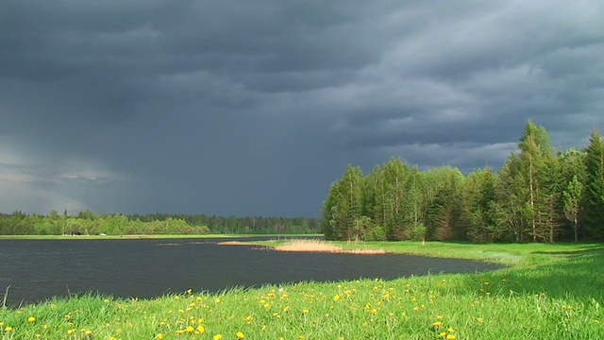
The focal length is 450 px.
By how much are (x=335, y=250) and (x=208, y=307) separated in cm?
6776

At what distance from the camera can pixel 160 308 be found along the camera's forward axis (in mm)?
10852

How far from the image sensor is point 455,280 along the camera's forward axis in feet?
47.8

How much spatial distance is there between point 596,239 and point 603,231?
8.73 ft

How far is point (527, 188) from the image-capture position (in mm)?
70750

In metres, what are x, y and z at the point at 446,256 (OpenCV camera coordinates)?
(19.53, 11.64, 60.03)

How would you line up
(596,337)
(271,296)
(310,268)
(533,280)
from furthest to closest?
(310,268) → (533,280) → (271,296) → (596,337)

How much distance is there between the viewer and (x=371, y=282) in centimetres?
1628

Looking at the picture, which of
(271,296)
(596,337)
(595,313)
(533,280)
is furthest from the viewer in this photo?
(533,280)

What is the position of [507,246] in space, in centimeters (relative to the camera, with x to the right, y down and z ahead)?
(2916, 1092, 6325)

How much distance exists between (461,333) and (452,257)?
56160 mm

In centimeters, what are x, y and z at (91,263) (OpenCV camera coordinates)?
(-2567, 1143, 5419)

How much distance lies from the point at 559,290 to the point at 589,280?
10.3ft

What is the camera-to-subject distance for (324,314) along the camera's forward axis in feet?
26.7

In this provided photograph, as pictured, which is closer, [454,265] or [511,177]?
[454,265]

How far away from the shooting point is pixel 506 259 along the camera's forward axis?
4806 centimetres

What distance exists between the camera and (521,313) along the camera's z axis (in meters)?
7.70

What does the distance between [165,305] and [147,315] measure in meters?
2.02

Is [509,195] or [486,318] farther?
[509,195]

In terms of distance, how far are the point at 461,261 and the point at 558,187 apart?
85.1ft

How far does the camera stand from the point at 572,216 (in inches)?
2456

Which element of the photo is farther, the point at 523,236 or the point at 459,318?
the point at 523,236

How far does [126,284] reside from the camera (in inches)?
1287
